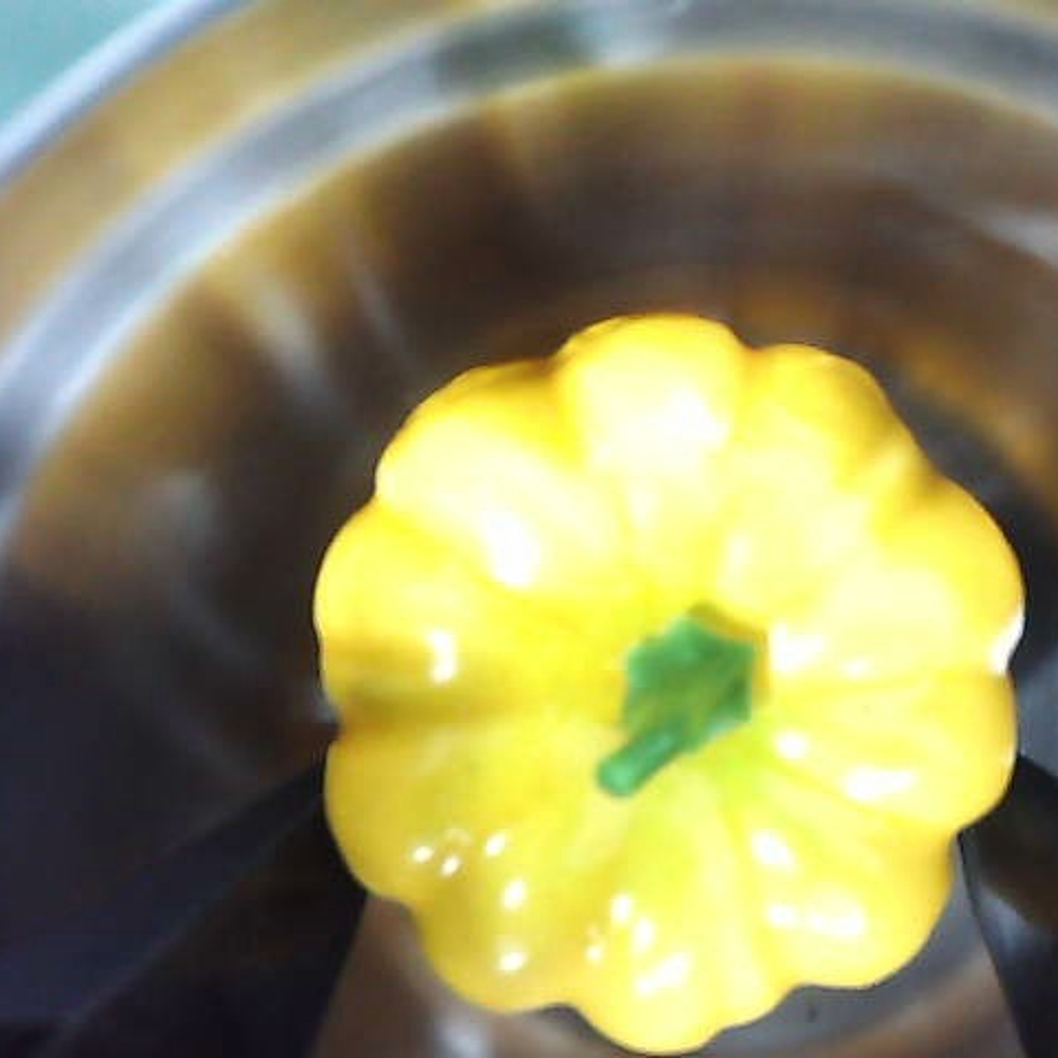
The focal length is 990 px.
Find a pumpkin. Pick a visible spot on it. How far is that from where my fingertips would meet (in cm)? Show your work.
Where the fingertips would meet: at (671, 764), depth ≈ 12.3 cm
Pumpkin: at (668, 671), depth ≈ 9.0 cm
Ahead = object depth - fingertip depth = 9.0 - 12.3 = -3.3 cm
Right of the fingertips ≈ 0.0 cm
Down from the fingertips ≈ -1.6 cm
Straight-line distance = √(ahead² + right² + down²) = √((-3.3)² + 0.0² + (-1.6)²) = 3.7 cm
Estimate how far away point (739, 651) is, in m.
0.092
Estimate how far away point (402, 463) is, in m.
0.094
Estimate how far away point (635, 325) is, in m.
0.097
